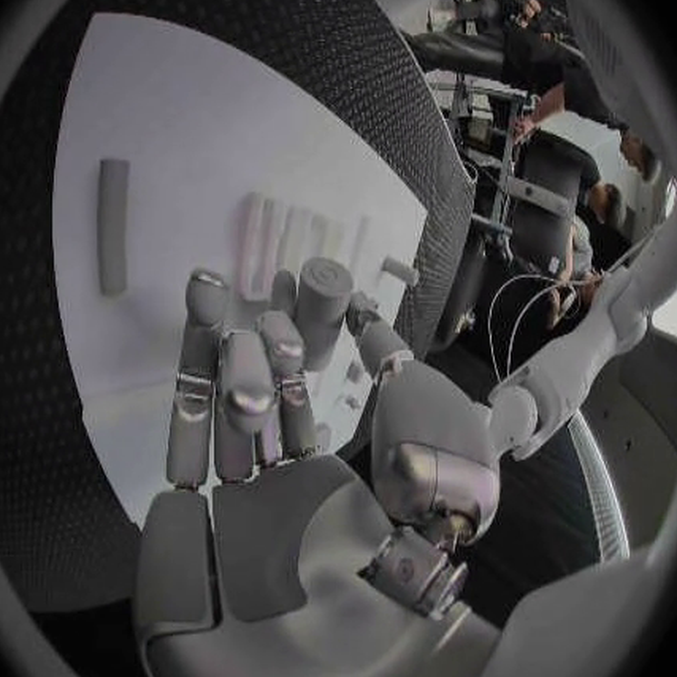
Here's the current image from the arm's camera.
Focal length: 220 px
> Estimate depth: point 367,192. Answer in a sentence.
Point 367,192 is at a depth of 18.1 cm.
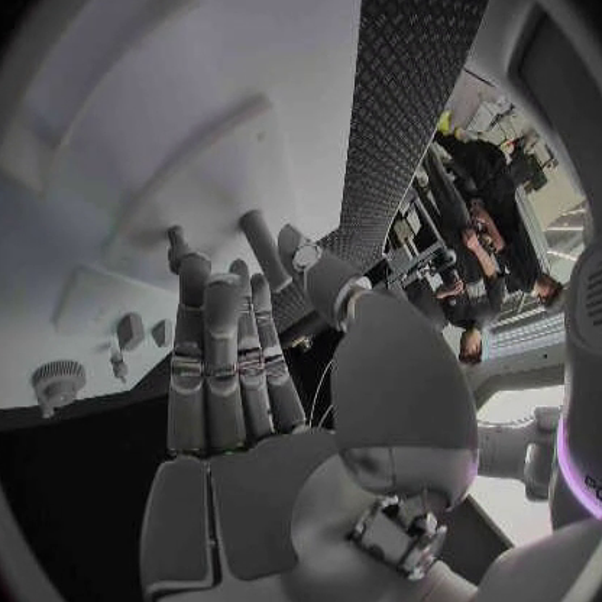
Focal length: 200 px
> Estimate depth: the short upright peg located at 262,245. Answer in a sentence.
The short upright peg located at 262,245 is at a depth of 11.3 cm.
